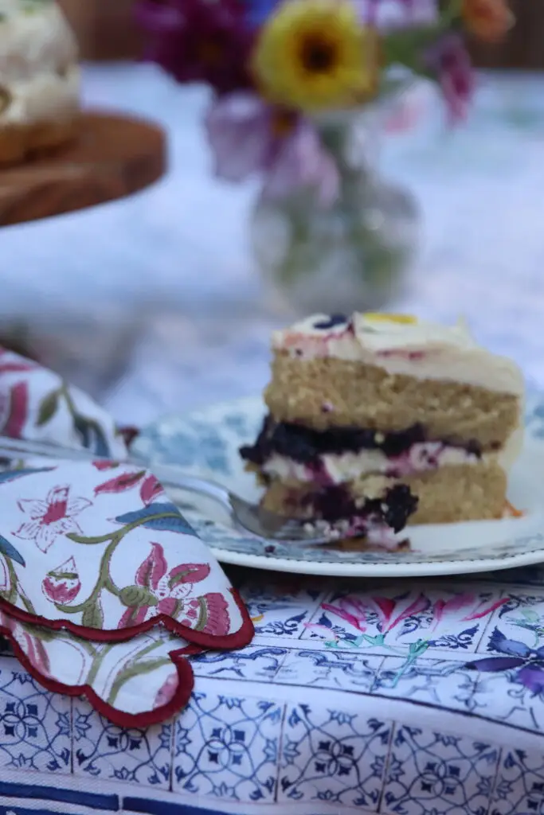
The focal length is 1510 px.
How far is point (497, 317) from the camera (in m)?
0.89
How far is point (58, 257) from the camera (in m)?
1.04
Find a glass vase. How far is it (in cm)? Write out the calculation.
Location: (338, 236)
Edges: (290, 313), (374, 134)
Apparent size = √((374 − 290)² + (313 − 134)²) = 198 px
Real size ≈ 11.0 cm
Distance from the camera = focal length × real size ÷ apparent size = 1510 × 11.0 ÷ 198 = 83.9 cm
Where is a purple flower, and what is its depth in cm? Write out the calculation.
Location: (270, 147)
Edges: (208, 113), (337, 185)
Apparent size = √((337 − 208)² + (185 − 113)²) = 148 px
Real size ≈ 7.6 cm
Distance from the camera = focal length × real size ÷ apparent size = 1510 × 7.6 ÷ 148 = 77.5 cm
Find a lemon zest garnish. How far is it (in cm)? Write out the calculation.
Location: (391, 317)
Edges: (364, 315), (416, 320)
Apparent size = √((416 − 364)² + (320 − 315)²) = 52 px
Real size ≈ 2.1 cm
Distance from the camera = focal length × real size ÷ apparent size = 1510 × 2.1 ÷ 52 = 61.0 cm
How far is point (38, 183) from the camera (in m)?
0.66
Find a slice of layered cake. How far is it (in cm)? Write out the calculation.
Location: (387, 423)
Edges: (265, 421), (519, 426)
Apparent size = √((519 − 265)² + (426 − 421)²) = 254 px
Real size ≈ 9.8 cm
Distance from the camera = focal length × real size ÷ apparent size = 1510 × 9.8 ÷ 254 = 58.3 cm
